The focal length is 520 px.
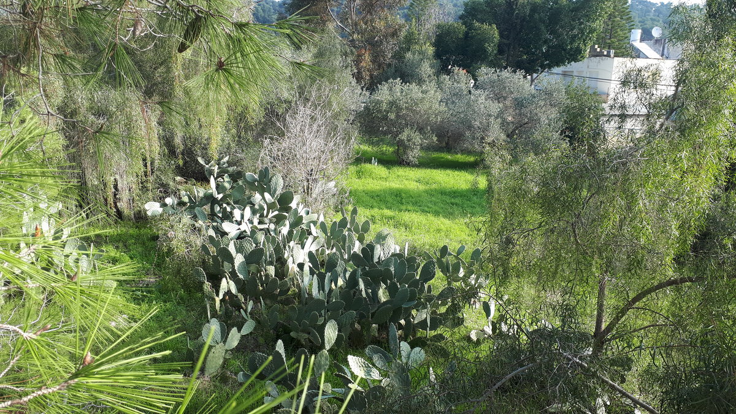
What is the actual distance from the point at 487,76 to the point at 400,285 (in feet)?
38.4

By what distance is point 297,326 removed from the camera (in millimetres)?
3416

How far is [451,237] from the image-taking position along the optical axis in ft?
24.1

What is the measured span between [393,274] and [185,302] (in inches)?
73.6

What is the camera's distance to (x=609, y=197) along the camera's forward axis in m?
2.56

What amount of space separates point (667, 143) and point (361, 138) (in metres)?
11.5

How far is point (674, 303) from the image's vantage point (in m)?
2.58

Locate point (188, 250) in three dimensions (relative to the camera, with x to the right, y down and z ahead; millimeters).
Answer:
(-1668, 405, 4836)

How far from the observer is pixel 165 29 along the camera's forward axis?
7.30 ft

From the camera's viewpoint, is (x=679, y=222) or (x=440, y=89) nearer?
(x=679, y=222)

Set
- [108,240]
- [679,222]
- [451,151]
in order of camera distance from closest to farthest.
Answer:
[679,222], [108,240], [451,151]

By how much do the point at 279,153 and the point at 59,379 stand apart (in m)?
5.99

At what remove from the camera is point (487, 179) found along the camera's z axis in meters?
5.66

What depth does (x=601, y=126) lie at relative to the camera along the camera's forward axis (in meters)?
3.26

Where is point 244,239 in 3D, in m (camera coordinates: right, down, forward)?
(-1.02, 0.27, 4.30)

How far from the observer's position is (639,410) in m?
2.20

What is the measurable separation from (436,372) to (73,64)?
8.08 ft

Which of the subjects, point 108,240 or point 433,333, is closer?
point 433,333

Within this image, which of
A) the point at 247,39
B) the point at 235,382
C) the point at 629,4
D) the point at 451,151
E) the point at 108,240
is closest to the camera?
the point at 247,39

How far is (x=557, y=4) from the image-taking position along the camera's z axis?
19297 mm

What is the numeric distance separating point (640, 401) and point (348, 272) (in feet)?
7.52

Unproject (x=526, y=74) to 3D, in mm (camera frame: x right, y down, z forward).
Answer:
(5663, -4732, 18578)

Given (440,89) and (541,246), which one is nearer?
(541,246)
